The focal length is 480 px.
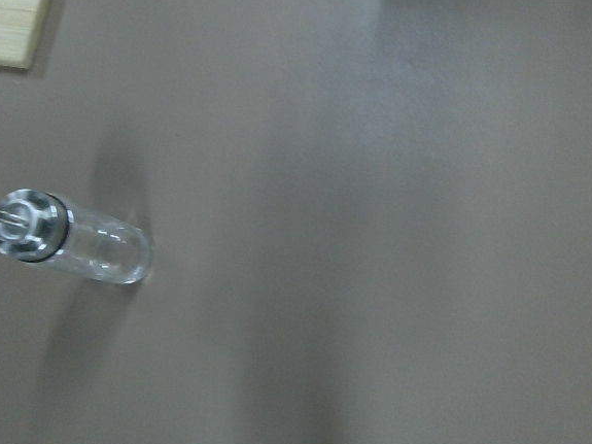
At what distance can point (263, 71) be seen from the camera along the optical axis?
0.528 meters

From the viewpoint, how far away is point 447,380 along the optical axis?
0.452 meters

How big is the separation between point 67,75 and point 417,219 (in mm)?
434

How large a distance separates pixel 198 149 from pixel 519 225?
339 millimetres

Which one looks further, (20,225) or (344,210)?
(344,210)

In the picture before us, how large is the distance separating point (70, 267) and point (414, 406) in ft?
1.078

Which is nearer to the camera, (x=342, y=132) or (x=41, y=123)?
(x=342, y=132)

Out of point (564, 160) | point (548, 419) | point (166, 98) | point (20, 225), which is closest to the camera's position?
point (20, 225)

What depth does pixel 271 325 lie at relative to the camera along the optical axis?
1.568 feet

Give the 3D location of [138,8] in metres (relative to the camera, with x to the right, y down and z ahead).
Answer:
(-0.188, -0.255, 0.559)

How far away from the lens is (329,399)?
46.0 cm

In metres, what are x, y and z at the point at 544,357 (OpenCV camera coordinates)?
(0.229, 0.126, 0.447)

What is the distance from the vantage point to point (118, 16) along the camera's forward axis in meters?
0.559

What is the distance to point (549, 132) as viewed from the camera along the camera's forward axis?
483mm

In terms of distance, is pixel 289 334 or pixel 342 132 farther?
pixel 342 132

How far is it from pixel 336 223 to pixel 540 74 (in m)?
0.261

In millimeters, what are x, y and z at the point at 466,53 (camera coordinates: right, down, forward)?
(182, -180, 506)

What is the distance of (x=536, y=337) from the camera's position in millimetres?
451

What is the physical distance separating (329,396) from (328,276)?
0.372 feet

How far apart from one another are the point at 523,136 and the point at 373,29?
0.642 feet

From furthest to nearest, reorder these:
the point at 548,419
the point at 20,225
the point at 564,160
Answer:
the point at 564,160, the point at 548,419, the point at 20,225

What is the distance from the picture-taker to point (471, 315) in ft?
1.510

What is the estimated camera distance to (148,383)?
48.0cm
